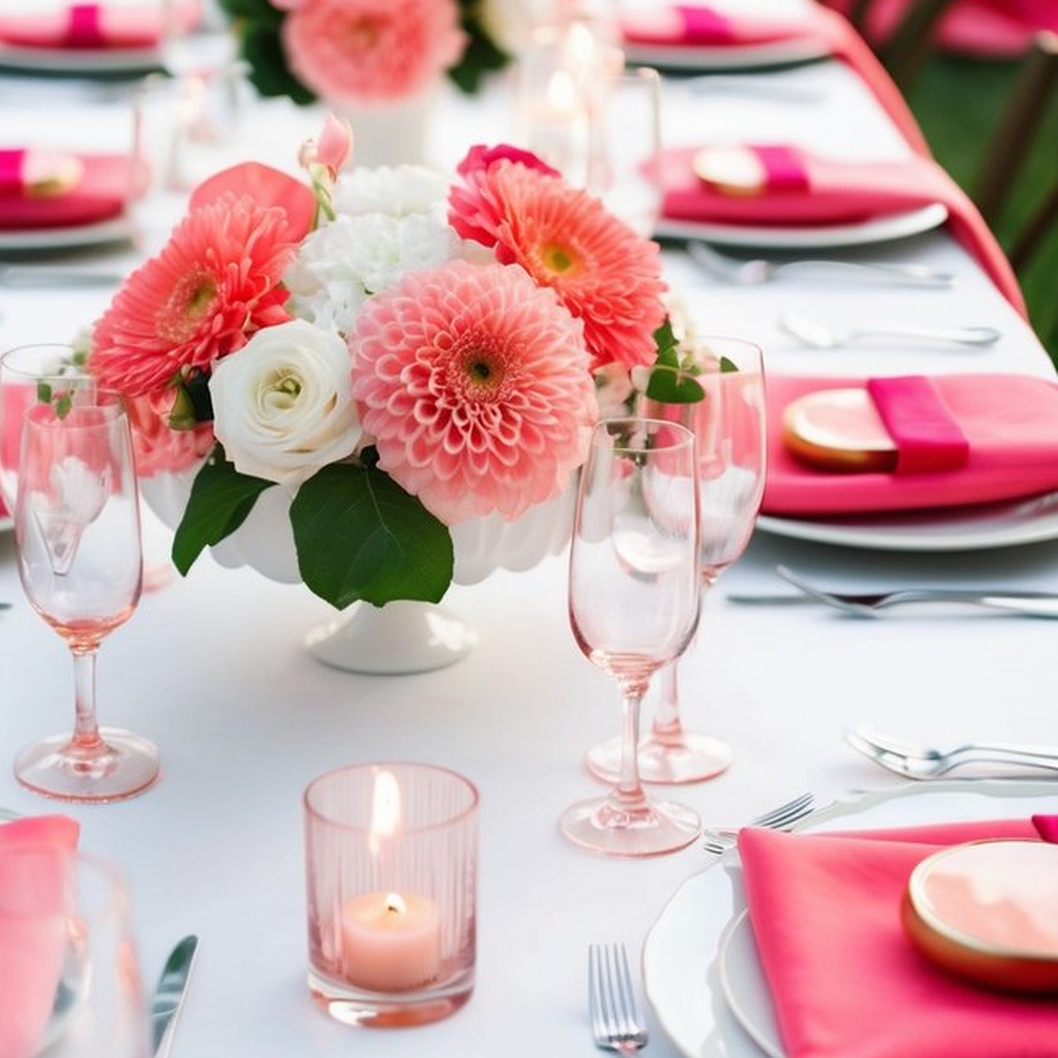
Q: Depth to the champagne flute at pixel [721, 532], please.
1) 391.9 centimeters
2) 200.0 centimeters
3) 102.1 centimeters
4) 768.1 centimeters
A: 2
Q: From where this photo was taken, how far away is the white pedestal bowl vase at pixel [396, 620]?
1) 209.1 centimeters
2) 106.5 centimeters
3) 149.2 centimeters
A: 1
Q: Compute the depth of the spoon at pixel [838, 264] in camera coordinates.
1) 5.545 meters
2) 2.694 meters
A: 2
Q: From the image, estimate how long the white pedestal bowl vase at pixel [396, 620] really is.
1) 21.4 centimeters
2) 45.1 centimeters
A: 1
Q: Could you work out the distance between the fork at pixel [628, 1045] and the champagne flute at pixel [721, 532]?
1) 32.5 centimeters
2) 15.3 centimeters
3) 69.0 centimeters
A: 1
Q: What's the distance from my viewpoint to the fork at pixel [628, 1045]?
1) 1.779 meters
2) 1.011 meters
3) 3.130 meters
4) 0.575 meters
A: 1
